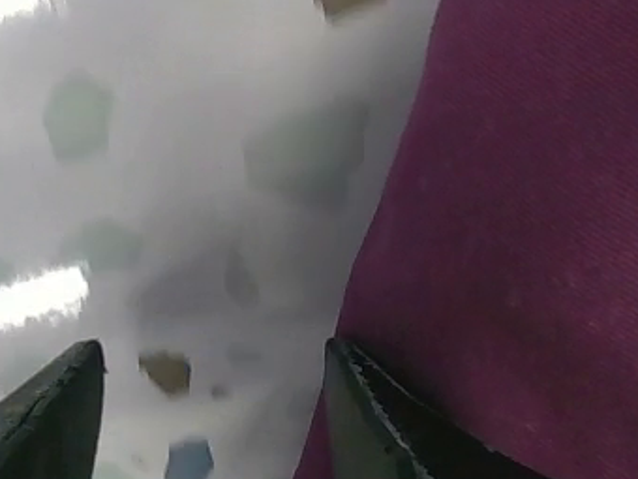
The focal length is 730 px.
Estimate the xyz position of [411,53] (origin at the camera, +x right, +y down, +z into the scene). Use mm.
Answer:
(19, -38, 150)

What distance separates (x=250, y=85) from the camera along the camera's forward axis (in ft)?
0.487

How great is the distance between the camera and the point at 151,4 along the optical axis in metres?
0.141

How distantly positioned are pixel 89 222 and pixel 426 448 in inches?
3.71

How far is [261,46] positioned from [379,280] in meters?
0.052

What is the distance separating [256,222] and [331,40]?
0.136ft

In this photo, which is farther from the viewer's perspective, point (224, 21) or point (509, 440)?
point (224, 21)

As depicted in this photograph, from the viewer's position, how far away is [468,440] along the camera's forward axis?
0.095 m

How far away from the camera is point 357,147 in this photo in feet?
0.510

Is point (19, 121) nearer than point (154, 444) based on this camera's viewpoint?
Yes

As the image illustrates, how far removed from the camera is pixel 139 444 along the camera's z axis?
0.176 meters

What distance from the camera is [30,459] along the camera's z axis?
0.298ft

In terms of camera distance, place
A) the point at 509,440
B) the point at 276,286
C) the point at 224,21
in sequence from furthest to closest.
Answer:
the point at 276,286 > the point at 224,21 > the point at 509,440

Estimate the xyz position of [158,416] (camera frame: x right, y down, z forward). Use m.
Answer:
(-0.039, 0.042, 0.173)

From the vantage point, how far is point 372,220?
0.155 meters

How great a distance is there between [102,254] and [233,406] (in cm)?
4.9

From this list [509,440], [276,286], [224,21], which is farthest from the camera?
[276,286]

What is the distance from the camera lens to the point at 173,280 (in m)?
0.162

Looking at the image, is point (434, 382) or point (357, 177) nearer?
point (434, 382)

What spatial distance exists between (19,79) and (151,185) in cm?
3.4

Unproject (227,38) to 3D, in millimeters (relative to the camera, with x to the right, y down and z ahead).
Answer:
(-18, -40, 145)

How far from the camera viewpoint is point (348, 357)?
12.9cm

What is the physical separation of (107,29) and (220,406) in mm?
90
